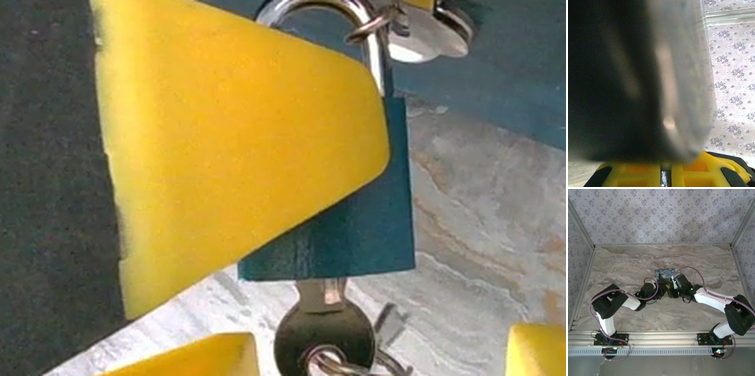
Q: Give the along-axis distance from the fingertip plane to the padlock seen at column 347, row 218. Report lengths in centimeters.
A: approximately 0.6 cm
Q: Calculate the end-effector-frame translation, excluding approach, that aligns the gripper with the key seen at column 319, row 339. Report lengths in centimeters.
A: left: 0.8 cm and up: 0.9 cm
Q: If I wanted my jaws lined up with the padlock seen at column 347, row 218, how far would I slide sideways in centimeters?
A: left: 0.5 cm
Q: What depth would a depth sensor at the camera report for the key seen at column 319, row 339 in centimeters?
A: approximately 8.5 cm
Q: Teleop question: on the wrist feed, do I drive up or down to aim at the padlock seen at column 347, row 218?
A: up
